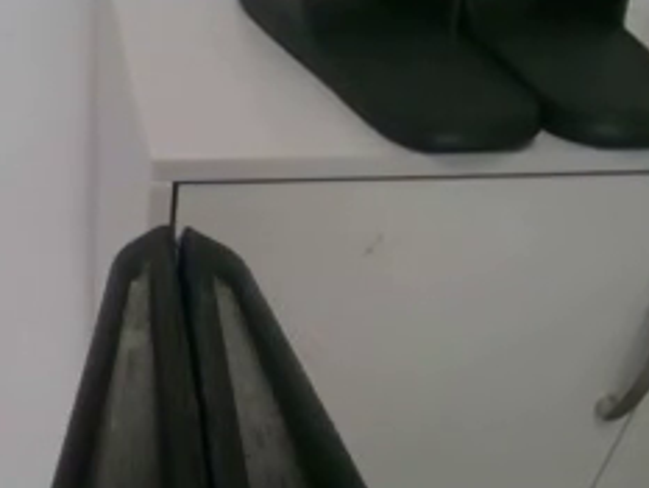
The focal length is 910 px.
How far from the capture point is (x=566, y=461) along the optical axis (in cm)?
48.0

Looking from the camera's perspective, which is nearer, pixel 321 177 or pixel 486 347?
pixel 321 177

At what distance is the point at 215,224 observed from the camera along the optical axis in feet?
1.071

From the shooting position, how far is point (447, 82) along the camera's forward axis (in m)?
0.367

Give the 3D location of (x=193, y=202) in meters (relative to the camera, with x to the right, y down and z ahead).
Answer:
(-0.047, -0.015, 0.318)

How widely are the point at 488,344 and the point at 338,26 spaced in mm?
149

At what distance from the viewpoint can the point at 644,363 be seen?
0.434 metres

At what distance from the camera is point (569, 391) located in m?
0.447

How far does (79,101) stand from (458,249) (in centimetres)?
30.0

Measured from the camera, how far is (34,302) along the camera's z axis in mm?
642

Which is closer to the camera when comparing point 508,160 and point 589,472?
point 508,160

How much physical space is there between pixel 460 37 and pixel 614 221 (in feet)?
0.318

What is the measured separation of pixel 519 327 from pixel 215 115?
16.2 centimetres

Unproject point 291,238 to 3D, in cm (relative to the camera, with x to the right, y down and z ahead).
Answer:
(-1.4, -0.2, 34.2)

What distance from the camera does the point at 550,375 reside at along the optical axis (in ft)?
1.427

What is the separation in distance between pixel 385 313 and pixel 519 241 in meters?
0.057

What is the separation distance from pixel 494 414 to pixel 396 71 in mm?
169

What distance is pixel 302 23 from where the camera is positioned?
38.6cm

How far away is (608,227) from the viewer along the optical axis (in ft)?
1.282

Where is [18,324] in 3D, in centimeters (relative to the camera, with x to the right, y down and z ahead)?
(-22.8, 6.0, 64.8)
